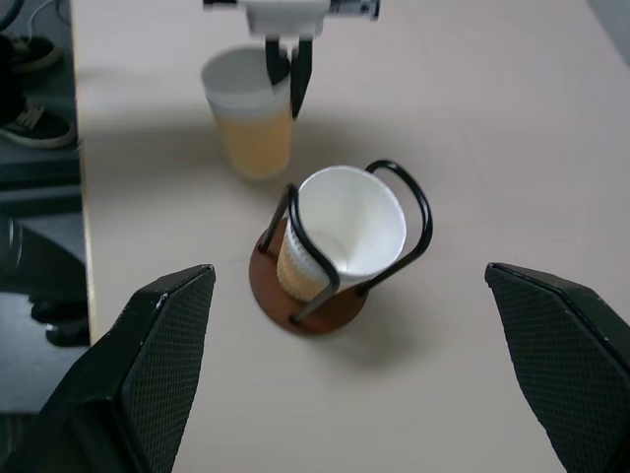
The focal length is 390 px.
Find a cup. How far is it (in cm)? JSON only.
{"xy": [250, 108], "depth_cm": 27.8}
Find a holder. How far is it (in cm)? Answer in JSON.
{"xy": [305, 322], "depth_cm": 31.1}
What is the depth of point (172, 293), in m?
0.076
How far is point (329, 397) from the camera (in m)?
0.301
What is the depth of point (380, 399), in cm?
30.9
